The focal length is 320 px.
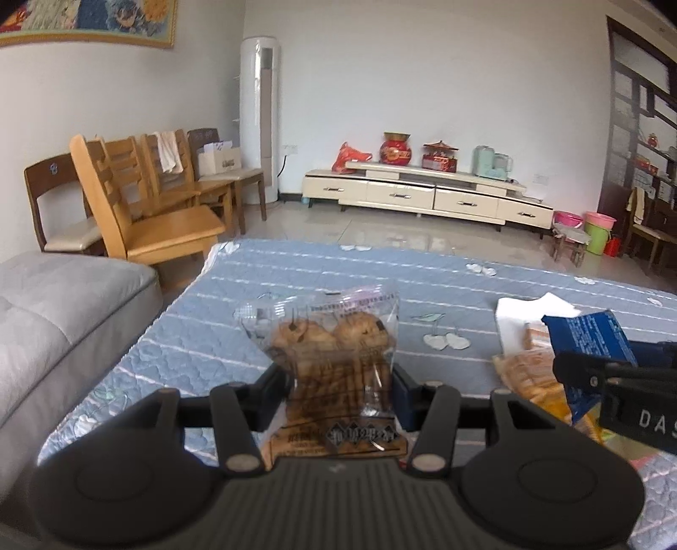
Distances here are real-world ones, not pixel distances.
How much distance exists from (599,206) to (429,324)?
9.857 ft

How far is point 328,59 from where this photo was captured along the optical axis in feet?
6.79

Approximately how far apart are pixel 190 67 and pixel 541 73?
9.027ft

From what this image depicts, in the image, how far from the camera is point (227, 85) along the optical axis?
2074mm

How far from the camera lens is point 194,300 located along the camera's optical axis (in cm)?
44.9

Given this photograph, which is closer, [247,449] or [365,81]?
[247,449]

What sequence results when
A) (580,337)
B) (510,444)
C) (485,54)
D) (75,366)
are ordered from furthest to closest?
(485,54) → (75,366) → (580,337) → (510,444)

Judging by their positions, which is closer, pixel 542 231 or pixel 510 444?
pixel 510 444

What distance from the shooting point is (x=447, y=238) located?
2.13 m

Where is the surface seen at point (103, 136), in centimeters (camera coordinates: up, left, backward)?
(88.4, 127.5, -120.3)

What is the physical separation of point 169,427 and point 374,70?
9.042 feet

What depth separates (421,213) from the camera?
2.40 m

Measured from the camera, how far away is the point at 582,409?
123mm

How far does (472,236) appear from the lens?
86.68 inches

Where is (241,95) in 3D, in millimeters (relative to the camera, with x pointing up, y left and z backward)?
(1656, 785, -2122)

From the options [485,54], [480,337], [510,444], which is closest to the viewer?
[510,444]

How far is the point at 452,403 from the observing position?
8.7 cm

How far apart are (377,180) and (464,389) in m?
2.33

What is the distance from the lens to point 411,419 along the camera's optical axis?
0.10 meters

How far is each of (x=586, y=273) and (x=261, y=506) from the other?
96.10 inches

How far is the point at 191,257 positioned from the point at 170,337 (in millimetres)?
695

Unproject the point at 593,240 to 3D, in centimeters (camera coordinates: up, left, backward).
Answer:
(50.0, -221.6, -204.0)
